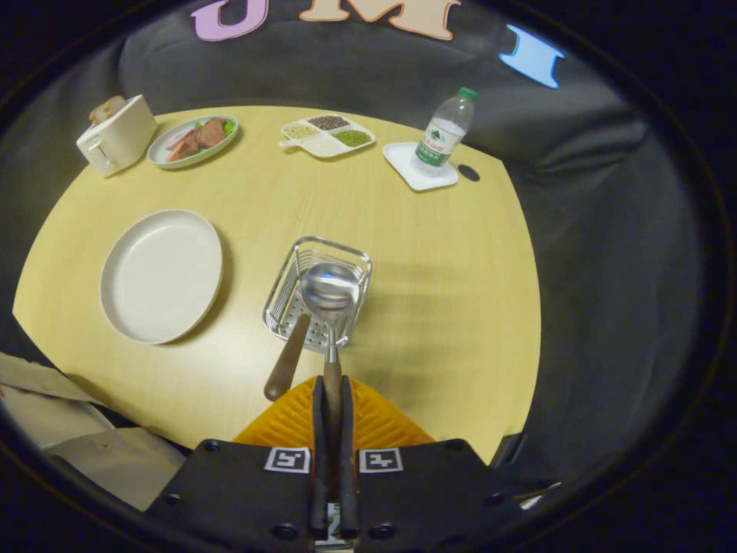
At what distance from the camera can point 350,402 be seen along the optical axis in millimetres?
107

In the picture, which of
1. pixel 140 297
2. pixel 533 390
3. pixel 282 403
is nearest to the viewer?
pixel 282 403

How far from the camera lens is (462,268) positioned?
39.2 centimetres

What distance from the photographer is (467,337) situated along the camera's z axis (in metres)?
0.354

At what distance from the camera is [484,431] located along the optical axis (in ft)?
1.005

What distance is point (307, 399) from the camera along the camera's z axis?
108 millimetres

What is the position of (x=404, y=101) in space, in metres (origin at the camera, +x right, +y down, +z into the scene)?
(0.110, -0.510, 0.487)

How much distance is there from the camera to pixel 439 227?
41.1cm

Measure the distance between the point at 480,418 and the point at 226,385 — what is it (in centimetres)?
38.4

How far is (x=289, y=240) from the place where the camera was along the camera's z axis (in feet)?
1.141

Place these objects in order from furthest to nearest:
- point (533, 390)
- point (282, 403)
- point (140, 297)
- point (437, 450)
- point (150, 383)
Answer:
point (533, 390) > point (140, 297) > point (150, 383) > point (282, 403) > point (437, 450)

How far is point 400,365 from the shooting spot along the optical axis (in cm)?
31.8

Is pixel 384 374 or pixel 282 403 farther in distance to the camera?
pixel 384 374

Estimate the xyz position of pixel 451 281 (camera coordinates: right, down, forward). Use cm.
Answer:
(12.9, 0.8, 37.9)

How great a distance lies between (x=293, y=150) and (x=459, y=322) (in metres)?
0.458

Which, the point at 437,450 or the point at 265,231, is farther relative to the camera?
the point at 265,231

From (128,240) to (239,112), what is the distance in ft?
1.567

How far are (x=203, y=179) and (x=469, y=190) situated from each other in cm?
51.8

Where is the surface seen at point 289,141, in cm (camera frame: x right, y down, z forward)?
(-14.5, -30.7, 41.0)

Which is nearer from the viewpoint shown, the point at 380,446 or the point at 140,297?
the point at 380,446

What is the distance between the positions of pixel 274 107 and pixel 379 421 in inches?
29.13

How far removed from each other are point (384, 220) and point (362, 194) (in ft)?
0.213

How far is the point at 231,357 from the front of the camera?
10.74 inches
